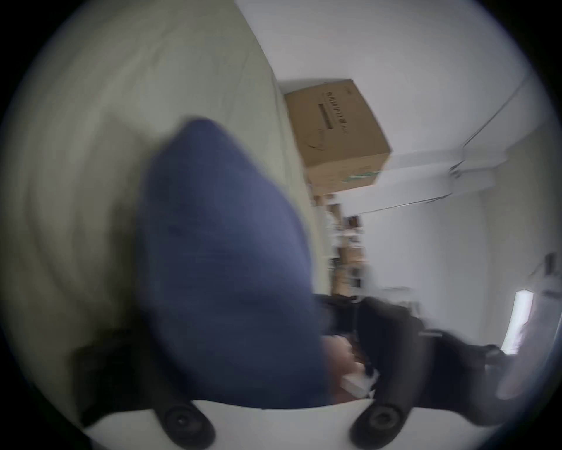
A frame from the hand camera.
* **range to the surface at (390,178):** 2.60 m
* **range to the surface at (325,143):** 0.78 m
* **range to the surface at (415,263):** 2.74 m
